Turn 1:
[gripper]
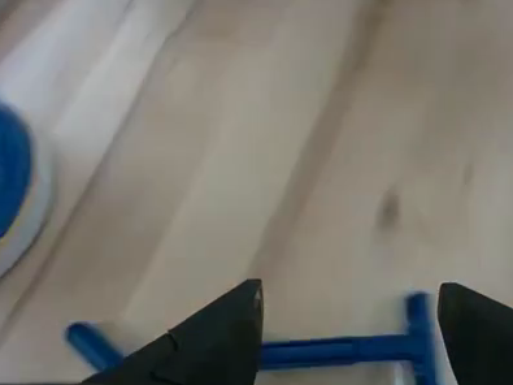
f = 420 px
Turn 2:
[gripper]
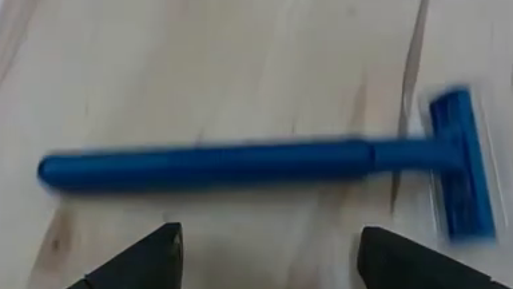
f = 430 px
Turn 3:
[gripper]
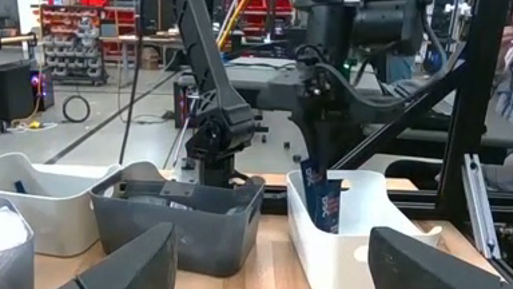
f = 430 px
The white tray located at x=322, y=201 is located 41 centimetres from the end effector's fingertips.
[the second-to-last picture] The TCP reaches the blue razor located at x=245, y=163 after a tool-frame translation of 1 centimetre to the left, 2 centimetres up and 0 centimetres forward.
